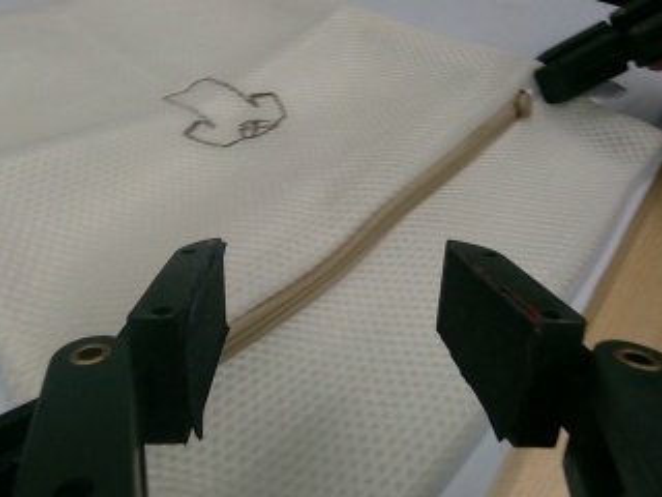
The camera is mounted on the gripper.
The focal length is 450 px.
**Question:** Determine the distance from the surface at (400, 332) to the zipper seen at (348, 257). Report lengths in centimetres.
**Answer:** 3.8

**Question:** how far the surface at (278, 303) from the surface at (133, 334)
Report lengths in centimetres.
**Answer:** 10.2

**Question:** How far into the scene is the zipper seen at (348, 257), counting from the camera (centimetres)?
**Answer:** 19.0

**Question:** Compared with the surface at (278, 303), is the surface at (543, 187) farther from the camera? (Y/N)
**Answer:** Y

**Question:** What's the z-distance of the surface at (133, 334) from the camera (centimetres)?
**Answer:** 6.9

